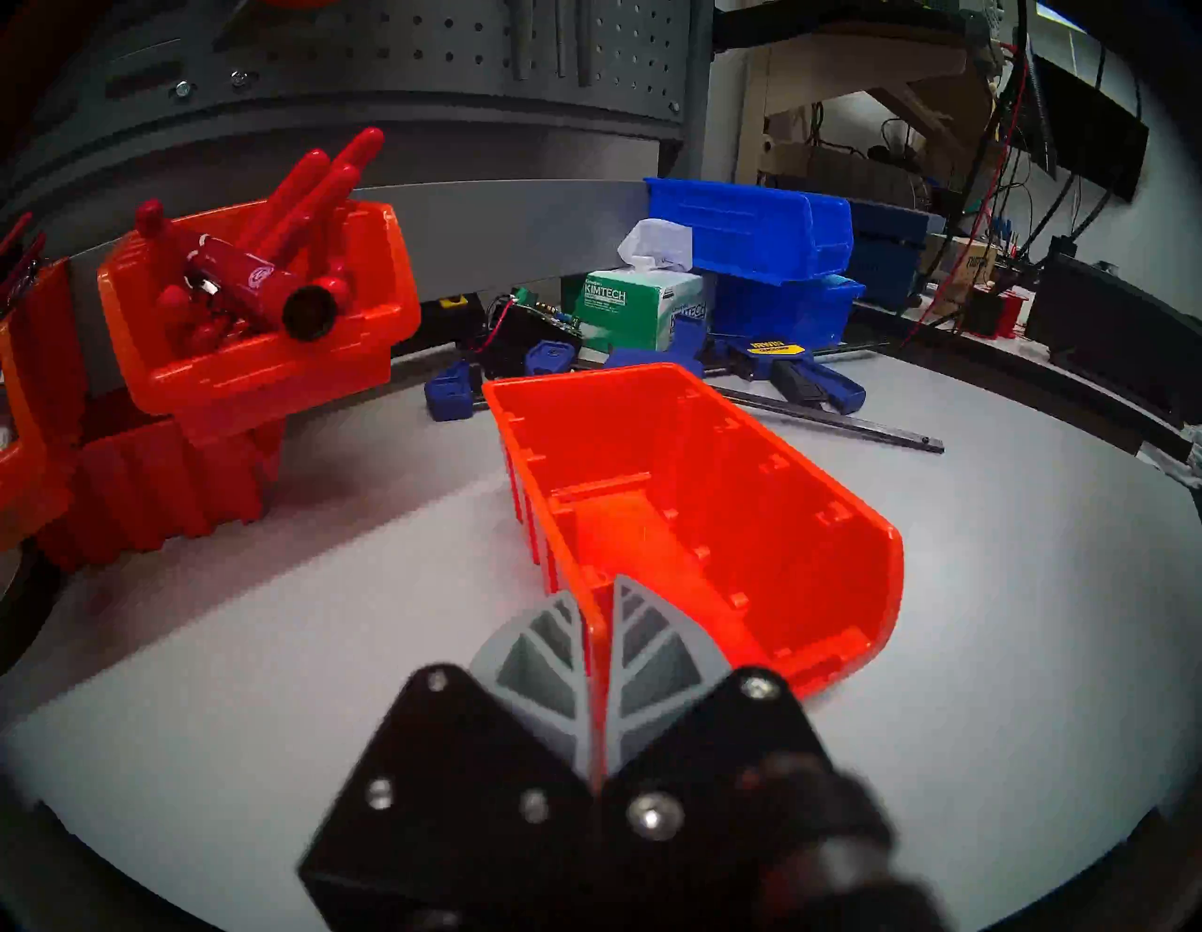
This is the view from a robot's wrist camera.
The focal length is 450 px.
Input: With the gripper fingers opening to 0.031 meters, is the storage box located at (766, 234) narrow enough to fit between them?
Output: No.
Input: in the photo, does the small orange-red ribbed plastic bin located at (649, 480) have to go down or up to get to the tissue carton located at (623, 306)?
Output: Up.
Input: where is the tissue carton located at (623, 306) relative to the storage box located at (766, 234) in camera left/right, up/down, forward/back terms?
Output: 0.119 meters left, 0.049 meters down, 0.047 meters forward.
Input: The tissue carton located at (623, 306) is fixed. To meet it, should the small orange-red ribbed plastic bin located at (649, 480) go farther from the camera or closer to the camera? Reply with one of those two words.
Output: Farther.
